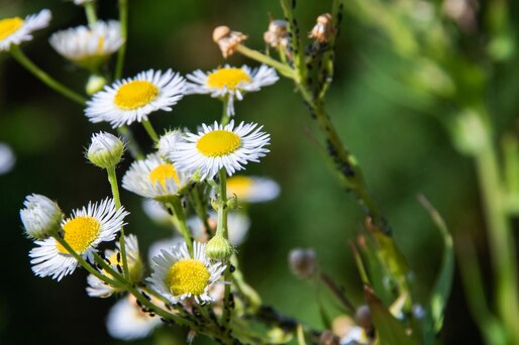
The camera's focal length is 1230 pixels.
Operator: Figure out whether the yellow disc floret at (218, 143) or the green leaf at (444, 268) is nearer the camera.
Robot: the yellow disc floret
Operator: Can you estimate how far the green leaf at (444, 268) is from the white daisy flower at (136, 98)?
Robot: about 2.7 in
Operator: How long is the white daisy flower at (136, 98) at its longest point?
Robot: about 0.7 in
